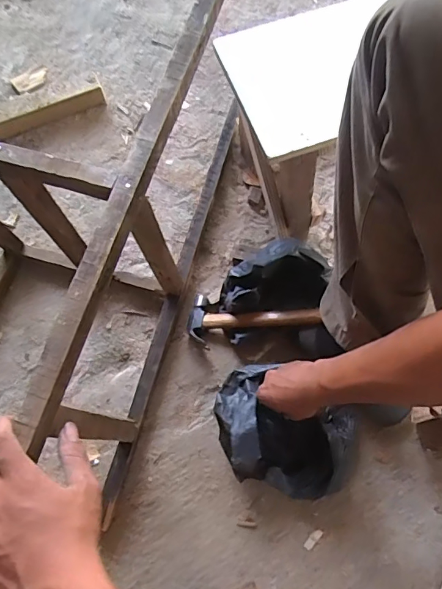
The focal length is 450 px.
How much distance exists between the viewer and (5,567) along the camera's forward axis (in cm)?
33.3

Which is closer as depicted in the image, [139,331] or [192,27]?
[192,27]

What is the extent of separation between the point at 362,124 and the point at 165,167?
0.520 meters

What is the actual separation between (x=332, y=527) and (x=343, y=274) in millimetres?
386

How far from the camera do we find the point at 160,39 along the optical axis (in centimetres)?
96.6

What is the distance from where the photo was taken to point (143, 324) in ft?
2.540

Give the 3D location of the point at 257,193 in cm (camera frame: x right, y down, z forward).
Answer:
(6.8, -18.6, 82.7)

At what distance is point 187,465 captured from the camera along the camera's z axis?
69.2 centimetres

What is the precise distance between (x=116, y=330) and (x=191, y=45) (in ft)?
1.475

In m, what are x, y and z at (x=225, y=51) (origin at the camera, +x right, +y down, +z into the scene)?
(0.007, -0.343, 0.628)

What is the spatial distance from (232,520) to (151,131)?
1.780ft

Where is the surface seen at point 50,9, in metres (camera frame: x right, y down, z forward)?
(-0.372, -0.628, 1.008)

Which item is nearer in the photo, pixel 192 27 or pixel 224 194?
pixel 192 27

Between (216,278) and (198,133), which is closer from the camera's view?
(216,278)

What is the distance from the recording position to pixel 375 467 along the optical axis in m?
0.676

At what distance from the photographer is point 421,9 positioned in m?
0.320

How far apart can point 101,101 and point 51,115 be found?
9.7cm

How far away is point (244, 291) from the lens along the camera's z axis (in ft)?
2.274

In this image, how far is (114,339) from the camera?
2.502 ft

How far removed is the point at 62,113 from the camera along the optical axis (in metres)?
0.891

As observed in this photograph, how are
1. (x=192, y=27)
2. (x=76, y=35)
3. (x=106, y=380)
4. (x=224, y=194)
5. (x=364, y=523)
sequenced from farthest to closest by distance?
(x=76, y=35) → (x=224, y=194) → (x=106, y=380) → (x=364, y=523) → (x=192, y=27)

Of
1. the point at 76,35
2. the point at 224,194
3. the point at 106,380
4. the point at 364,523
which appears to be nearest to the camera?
the point at 364,523

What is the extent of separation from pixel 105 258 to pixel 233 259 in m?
0.378
